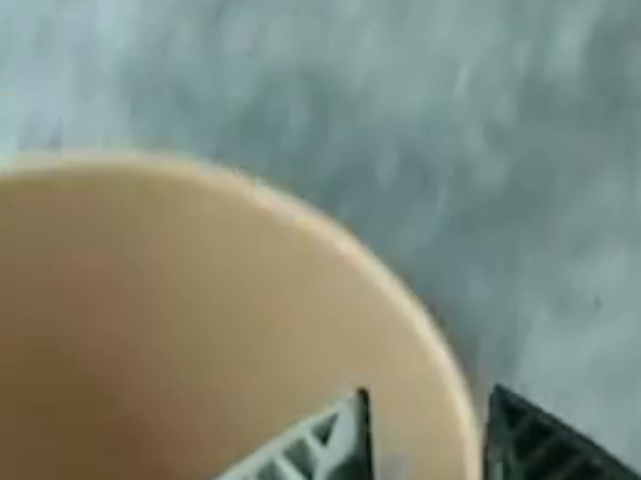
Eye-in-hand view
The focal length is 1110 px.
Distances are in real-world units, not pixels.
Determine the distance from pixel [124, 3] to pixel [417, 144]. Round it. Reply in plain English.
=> The real-world distance between pixel [124, 3] and pixel [417, 144] is approximately 5 centimetres.
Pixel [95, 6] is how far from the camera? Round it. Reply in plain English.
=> The distance from the camera to pixel [95, 6] is 18 centimetres.
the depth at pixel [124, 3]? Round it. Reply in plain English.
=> Relative to the camera, pixel [124, 3] sits at a depth of 18 centimetres.
